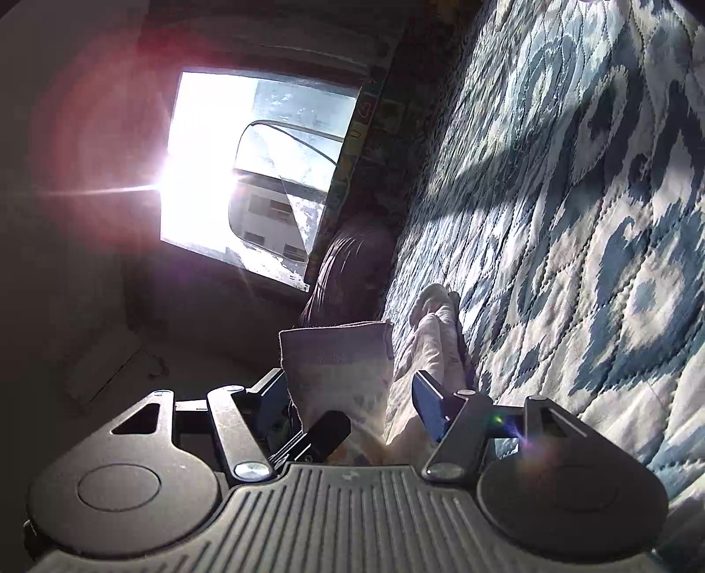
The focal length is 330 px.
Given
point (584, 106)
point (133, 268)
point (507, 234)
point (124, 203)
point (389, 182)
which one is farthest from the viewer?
point (133, 268)

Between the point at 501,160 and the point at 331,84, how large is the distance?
5.094ft

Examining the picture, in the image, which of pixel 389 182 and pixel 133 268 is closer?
pixel 389 182

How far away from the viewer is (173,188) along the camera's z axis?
201.7cm

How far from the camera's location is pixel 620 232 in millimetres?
117

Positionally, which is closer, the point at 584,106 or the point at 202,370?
the point at 584,106

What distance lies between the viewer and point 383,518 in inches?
1.79

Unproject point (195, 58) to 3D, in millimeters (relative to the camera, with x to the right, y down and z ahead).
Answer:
(-947, -1485, 1473)

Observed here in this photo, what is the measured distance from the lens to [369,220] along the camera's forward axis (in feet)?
5.492

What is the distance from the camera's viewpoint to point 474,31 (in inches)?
32.28

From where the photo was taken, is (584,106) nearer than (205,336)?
Yes

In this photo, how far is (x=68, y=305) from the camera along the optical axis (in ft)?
5.488

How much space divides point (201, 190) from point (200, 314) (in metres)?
0.962

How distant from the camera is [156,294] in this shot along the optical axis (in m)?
2.387

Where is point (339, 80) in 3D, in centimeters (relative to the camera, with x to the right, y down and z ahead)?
(-4.4, -116.3, 148.1)

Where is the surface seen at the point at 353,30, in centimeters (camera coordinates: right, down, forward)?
(2.6, -136.7, 126.9)

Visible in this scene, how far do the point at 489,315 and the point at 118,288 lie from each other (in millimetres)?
2814

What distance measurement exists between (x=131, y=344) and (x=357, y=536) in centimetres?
289.4

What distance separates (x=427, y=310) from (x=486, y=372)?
0.167 meters

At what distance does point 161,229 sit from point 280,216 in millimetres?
1030

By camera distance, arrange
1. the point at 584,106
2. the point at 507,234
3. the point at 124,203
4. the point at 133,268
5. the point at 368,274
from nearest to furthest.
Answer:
1. the point at 584,106
2. the point at 507,234
3. the point at 368,274
4. the point at 124,203
5. the point at 133,268

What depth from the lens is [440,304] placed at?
37.6 centimetres

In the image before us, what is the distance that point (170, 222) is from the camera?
2.139 m
